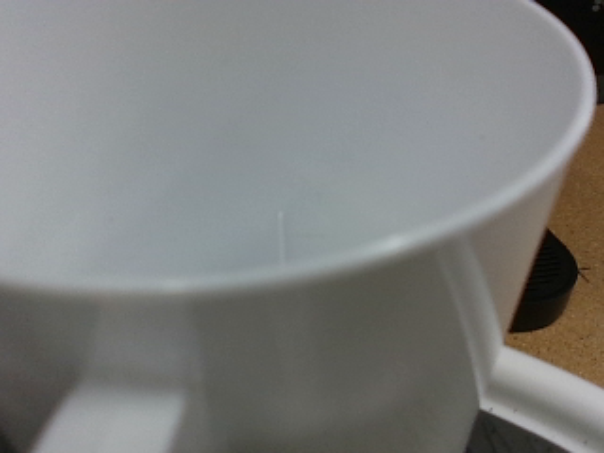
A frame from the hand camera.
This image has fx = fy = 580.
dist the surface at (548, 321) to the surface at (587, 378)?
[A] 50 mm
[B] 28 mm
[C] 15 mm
[A]

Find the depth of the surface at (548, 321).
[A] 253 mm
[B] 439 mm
[B]

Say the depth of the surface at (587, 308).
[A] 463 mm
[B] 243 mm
[A]

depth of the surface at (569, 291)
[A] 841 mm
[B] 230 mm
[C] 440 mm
[C]

